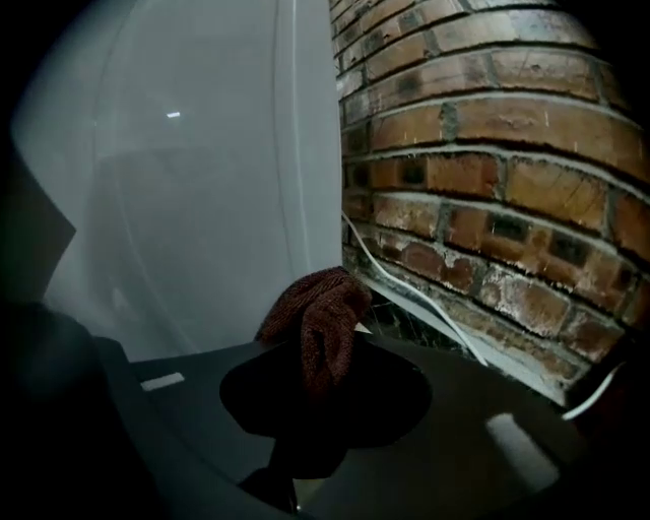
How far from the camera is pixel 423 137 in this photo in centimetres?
14.2

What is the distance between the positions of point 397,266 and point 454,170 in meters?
0.16

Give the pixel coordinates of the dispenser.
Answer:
[203,183]

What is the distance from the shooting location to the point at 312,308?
0.09m

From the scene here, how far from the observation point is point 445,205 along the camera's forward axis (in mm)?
151

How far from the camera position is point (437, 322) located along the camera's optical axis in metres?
0.18

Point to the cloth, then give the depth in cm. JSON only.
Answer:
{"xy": [316, 310], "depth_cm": 8.6}

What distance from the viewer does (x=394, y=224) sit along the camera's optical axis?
223mm

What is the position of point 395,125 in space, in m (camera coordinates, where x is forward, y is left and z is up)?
(0.161, -0.092, 0.178)

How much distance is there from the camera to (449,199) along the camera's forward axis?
0.14 meters

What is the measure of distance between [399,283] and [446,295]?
0.07 metres

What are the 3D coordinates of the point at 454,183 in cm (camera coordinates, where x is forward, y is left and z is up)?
(13.3, -14.2, 8.1)

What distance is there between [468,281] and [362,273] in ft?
0.62

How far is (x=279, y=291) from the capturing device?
0.332 ft

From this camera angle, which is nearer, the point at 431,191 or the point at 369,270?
the point at 431,191

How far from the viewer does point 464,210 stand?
133 mm

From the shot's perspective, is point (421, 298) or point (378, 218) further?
point (378, 218)

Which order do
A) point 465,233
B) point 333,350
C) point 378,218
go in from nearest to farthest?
point 333,350 → point 465,233 → point 378,218

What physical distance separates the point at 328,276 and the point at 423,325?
19.7 cm
